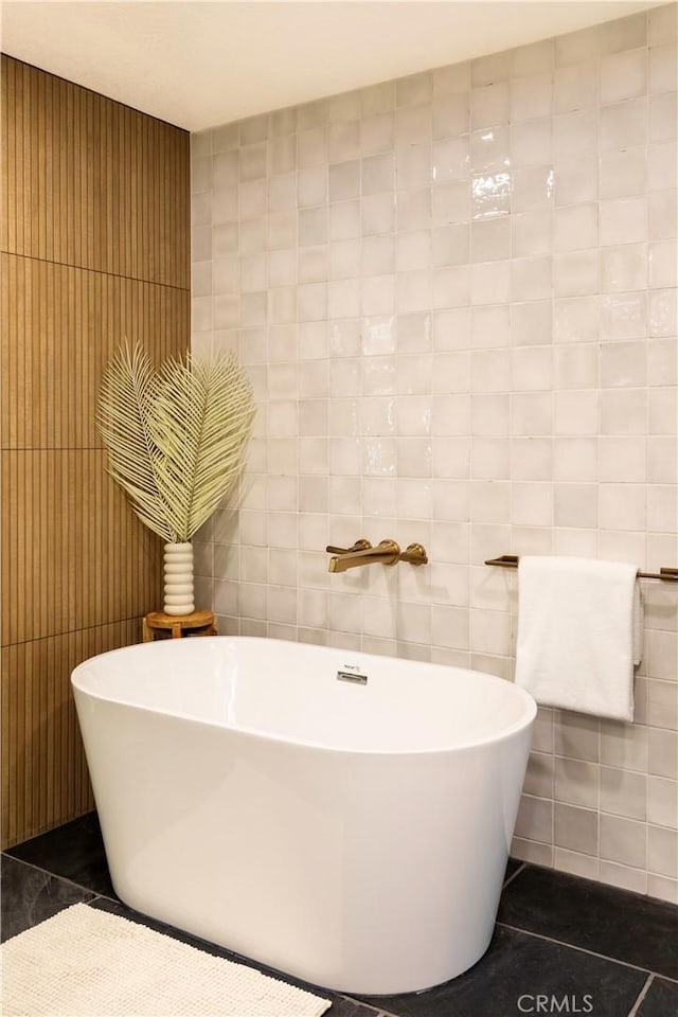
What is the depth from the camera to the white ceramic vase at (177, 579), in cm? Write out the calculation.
Edges: (179, 542), (179, 616)
Actual size across the view ~ 27.3 cm
Size in pixels = 616 - 542 = 74 px
Focal length ~ 880 px
Depth = focal length * actual size / size in pixels = 880 * 27.3 / 74 = 324.6 cm
